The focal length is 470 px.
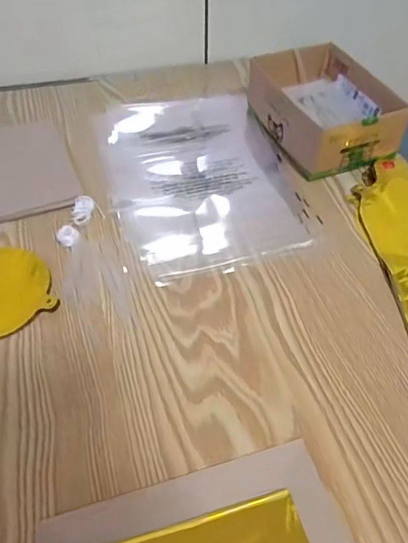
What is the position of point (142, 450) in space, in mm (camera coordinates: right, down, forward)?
(-46, 135, 351)

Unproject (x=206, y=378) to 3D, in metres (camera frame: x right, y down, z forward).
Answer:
(0.002, 0.089, 0.390)

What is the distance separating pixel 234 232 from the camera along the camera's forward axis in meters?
0.506

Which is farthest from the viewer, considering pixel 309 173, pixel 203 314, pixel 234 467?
pixel 309 173

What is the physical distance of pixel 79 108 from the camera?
0.661 metres

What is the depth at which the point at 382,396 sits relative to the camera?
381 millimetres

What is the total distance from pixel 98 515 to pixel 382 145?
48.5cm

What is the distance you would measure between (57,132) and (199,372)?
1.290ft

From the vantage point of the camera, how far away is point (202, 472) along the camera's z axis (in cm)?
34.1

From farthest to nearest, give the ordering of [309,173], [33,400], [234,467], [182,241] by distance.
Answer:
[309,173], [182,241], [33,400], [234,467]

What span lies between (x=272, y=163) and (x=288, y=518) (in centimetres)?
40.3

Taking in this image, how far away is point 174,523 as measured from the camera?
31.9 cm

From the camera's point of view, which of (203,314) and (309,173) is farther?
(309,173)

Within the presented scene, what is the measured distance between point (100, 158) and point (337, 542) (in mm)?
476

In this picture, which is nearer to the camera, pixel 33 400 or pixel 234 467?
pixel 234 467

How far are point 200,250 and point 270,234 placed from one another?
78mm

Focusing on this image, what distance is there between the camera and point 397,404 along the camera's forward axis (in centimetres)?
37.6

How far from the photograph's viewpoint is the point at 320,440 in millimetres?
356

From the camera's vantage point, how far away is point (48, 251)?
0.480m

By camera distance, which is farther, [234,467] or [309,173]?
[309,173]

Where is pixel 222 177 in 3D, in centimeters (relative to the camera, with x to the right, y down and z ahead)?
(2.3, -11.4, 56.9)

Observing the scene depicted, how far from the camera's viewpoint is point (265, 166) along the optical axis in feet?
1.900

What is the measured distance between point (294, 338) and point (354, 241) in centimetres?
14.5
